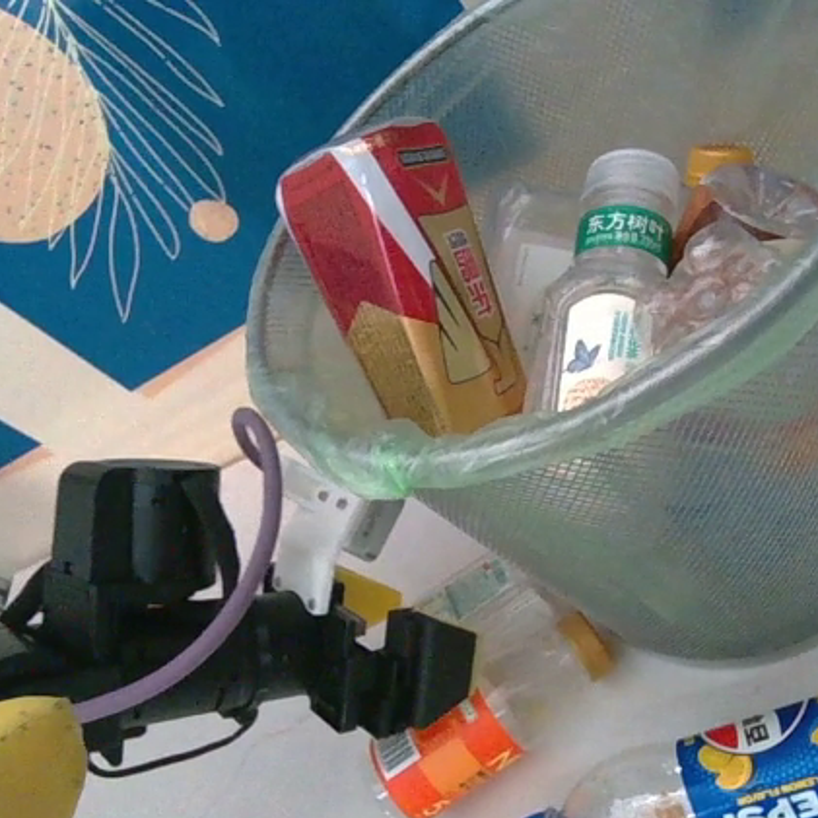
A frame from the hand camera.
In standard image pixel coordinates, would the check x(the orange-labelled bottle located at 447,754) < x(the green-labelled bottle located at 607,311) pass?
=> yes
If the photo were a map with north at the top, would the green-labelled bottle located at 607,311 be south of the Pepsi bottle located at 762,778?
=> no
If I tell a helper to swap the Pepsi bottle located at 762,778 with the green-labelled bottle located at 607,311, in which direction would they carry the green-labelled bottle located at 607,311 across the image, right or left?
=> right
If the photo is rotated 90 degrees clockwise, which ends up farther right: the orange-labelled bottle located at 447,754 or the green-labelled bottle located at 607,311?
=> the green-labelled bottle
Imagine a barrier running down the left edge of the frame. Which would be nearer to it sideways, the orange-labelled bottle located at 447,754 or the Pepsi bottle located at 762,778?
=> the orange-labelled bottle
